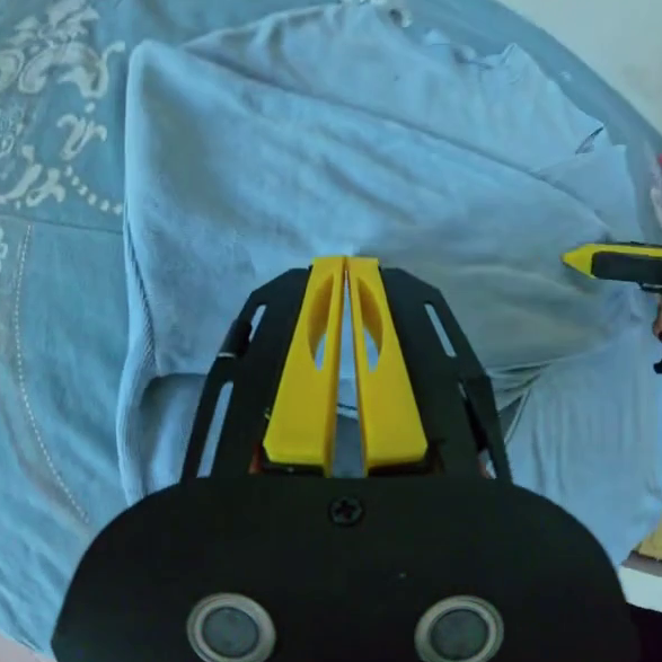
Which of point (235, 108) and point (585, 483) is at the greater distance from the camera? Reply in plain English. My answer is point (585, 483).
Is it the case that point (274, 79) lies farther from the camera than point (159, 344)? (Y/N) Y
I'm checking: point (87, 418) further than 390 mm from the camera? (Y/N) N
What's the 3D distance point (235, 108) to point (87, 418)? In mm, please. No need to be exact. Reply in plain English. ~337 mm
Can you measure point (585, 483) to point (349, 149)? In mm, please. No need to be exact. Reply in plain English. Just about 610 mm.
